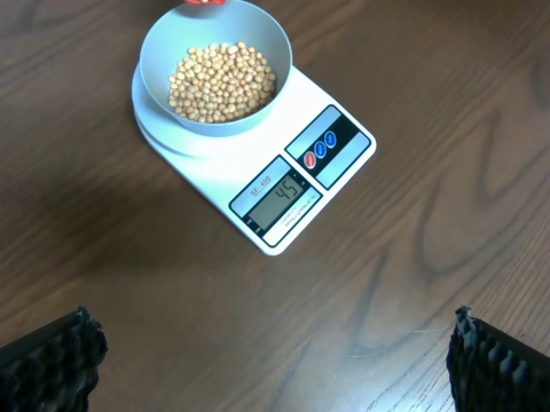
| the bowl at pixel <156, 45> depth | 30.5cm |
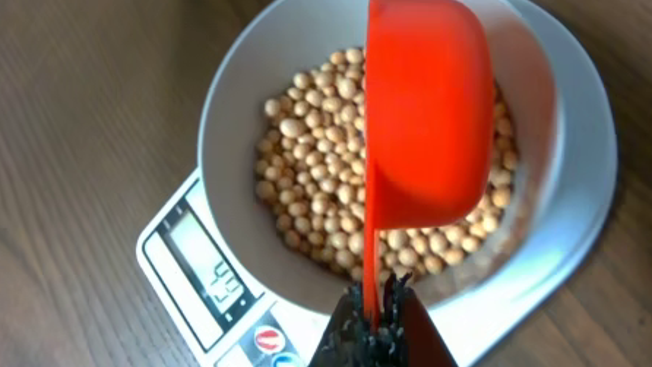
| the beans at pixel <312, 186> depth | 18.7cm |
